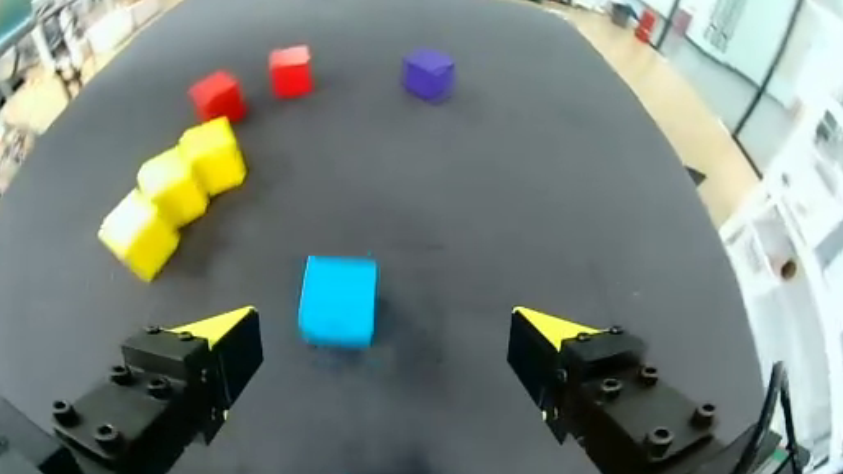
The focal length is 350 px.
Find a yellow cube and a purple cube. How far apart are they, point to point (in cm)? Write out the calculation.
Yellow cube: pixel (133, 228), depth ≈ 13.9 cm
Purple cube: pixel (428, 79), depth ≈ 26.8 cm
Offset across the image ≈ 19.3 cm
Depth offset = 26.8 - 13.9 = 12.9 cm
Distance = sqrt(offset across the image^2 + depth offset^2) = sqrt(19.3^2 + 12.9^2) = 23.2 cm
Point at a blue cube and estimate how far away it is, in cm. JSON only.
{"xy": [338, 300], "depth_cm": 13.4}
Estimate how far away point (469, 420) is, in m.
0.130
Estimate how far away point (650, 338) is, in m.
0.157
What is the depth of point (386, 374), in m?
0.142
